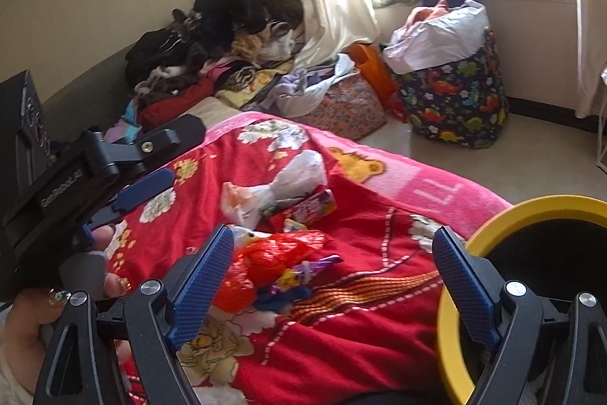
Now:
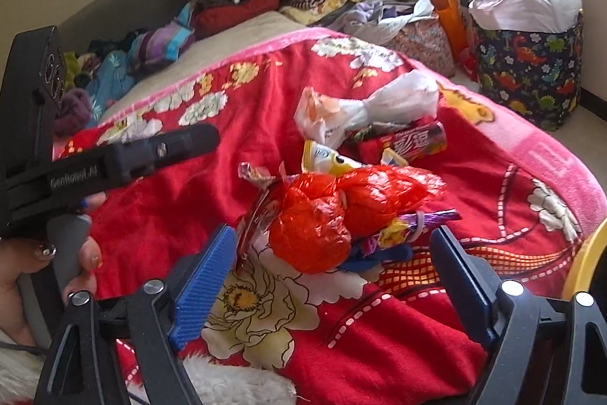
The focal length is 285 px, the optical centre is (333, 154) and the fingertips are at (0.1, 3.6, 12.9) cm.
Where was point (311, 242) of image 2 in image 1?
[226, 292]
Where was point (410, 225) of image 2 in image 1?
[299, 272]
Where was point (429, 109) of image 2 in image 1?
[319, 180]
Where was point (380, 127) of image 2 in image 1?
[283, 202]
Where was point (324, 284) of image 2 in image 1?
[250, 321]
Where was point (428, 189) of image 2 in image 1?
[309, 244]
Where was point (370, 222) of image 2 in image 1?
[266, 274]
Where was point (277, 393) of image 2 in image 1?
[233, 400]
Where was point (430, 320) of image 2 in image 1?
[328, 336]
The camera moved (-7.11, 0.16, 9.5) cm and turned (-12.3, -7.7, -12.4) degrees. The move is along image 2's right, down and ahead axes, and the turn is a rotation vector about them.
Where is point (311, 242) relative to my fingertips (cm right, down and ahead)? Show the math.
In image 1: (226, 292)
Lens distortion: too large to triangulate
Depth ≈ 16.3 cm
Right of the camera ≈ -1.3 cm
Down from the camera ≈ 5.2 cm
Offset = (right, down, depth) − fingertips = (-1.3, 5.2, 16.3) − (0.1, 3.6, 12.9) = (-1.4, 1.6, 3.4) cm
Between the fingers? no
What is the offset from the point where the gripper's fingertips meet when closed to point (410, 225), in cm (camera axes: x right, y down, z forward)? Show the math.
In image 1: (299, 272)
Lens distortion: too large to triangulate
Depth ≈ 19.7 cm
Right of the camera ≈ 5.6 cm
Down from the camera ≈ 5.2 cm
Offset = (right, down, depth) − fingertips = (5.6, 5.2, 19.7) − (0.1, 3.6, 12.9) = (5.5, 1.6, 6.8) cm
Between the fingers? no
